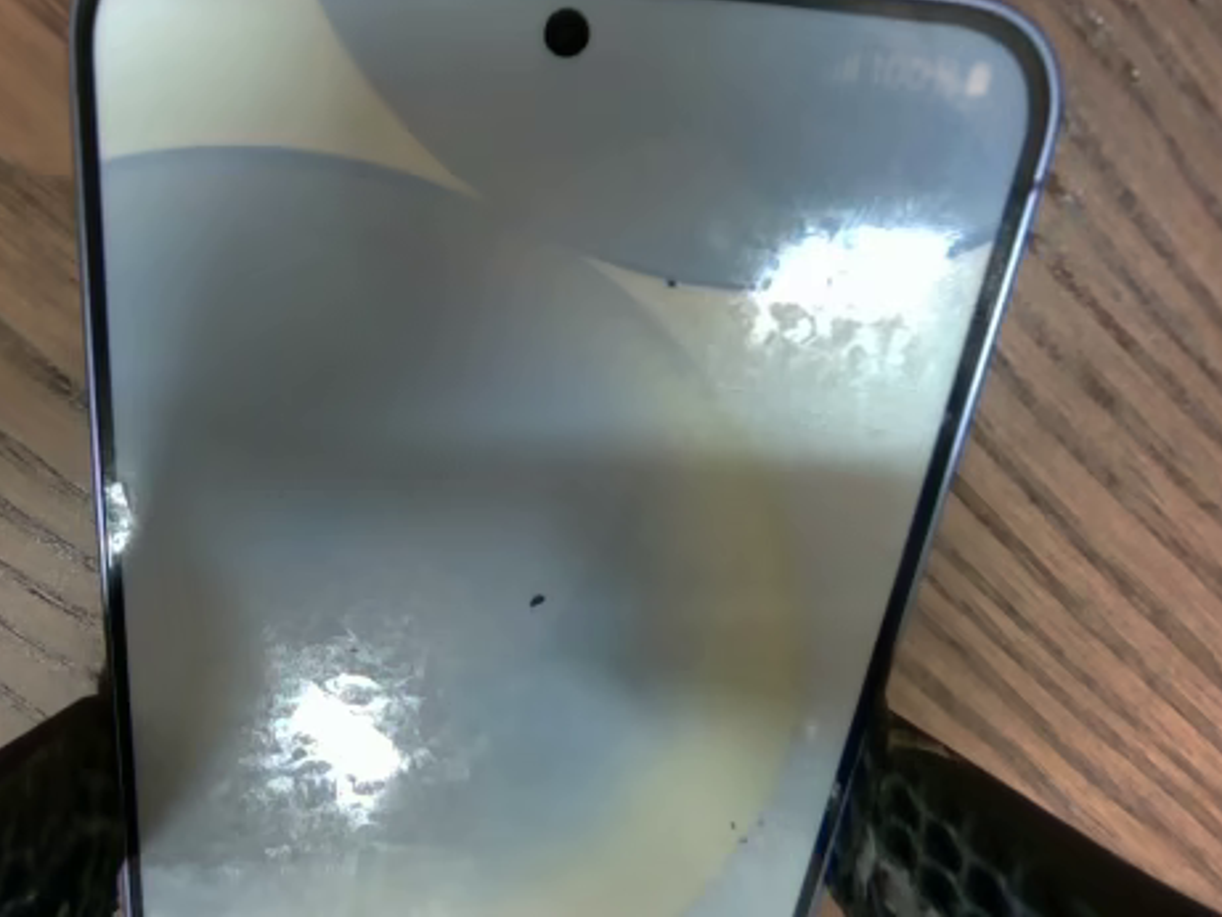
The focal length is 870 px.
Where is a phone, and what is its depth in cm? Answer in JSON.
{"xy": [555, 229], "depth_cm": 7.2}
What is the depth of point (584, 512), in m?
0.081
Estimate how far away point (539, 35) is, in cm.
6.7
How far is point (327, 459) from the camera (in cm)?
7.9
